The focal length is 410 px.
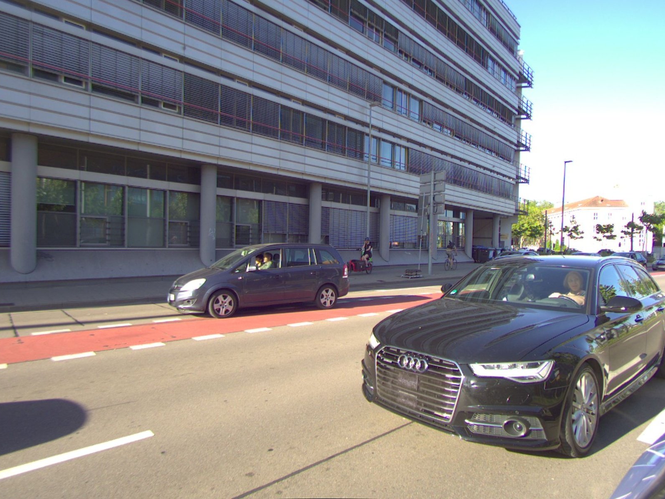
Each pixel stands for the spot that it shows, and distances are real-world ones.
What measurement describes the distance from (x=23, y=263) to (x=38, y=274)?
0.49 metres

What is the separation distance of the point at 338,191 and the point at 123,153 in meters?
11.4

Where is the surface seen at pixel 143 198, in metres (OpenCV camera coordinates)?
(-7.08, -1.83, 15.37)

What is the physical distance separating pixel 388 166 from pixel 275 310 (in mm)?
16038

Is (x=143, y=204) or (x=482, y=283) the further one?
(x=143, y=204)

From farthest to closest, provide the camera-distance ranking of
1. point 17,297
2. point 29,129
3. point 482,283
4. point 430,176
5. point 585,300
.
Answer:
point 430,176 → point 29,129 → point 17,297 → point 482,283 → point 585,300

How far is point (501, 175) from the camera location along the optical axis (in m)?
36.7

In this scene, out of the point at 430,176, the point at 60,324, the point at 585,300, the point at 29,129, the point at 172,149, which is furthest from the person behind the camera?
the point at 430,176

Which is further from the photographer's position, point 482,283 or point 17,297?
point 17,297

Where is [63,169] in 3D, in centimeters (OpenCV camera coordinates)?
(-856, -245, 1305)

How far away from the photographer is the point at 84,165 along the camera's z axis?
13668 millimetres

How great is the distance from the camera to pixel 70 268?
1283 centimetres

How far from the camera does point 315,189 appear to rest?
20.5m

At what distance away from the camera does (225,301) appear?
8.89 meters

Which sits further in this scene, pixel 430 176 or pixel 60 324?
pixel 430 176

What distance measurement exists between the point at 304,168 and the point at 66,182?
9.45 meters

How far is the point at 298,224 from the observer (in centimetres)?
2048

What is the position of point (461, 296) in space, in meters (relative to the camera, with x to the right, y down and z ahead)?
(1.39, 0.48, 4.44)

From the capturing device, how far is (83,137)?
1257 cm

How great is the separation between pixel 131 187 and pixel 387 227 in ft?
47.8

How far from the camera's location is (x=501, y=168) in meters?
36.4

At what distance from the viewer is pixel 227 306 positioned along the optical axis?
897cm

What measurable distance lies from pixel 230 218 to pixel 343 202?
280 inches
